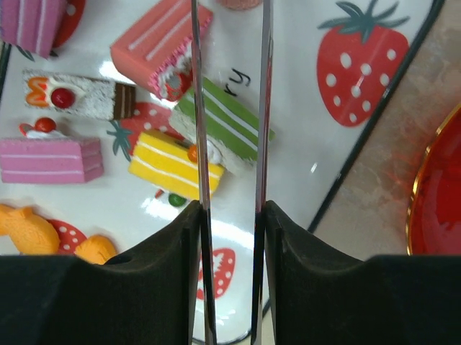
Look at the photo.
Turned a quarter turn counterclockwise, would the metal tweezers at (268, 14) sit above the yellow cake at (160, 161) in the picture?
Options: no | yes
Answer:
yes
If the yellow cake at (160, 161) were slid straight up to the top edge of the photo, would it still be in the right half?
Options: no | yes
Answer:
no
Scanning the photo bottom row first and moving up, which gets encountered later, the metal tweezers at (268, 14) or the green cake at (233, 126)?
Options: the green cake | the metal tweezers
Answer:
the metal tweezers
